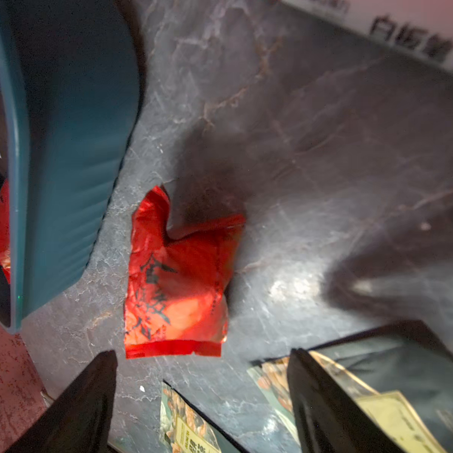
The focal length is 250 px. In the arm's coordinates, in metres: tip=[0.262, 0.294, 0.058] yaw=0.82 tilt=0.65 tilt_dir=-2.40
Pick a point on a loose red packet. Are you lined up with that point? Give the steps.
Loose red packet: pixel (178, 281)
Going straight down, the gripper lands at: (256, 298)
Error right in the picture ≈ -0.018 m
Error up in the picture ≈ 0.023 m
Picture right, in the arm's axes = (cos(yaw), sin(yaw)) = (cos(0.82), sin(0.82)) = (0.682, 0.731)
Picture up, in the arm's axes = (-sin(yaw), cos(yaw)) = (-0.731, 0.682)
Move = error right × picture right + error up × picture up = -0.018 × (0.682, 0.731) + 0.023 × (-0.731, 0.682) = (-0.029, 0.003) m
New position = tip + move = (0.262, 0.294) + (-0.029, 0.003) = (0.233, 0.297) m
Distance to move = √((-0.029)² + 0.003²) = 0.029 m
Lined up (within 0.02 m)? 0.029 ≥ 0.02, so no
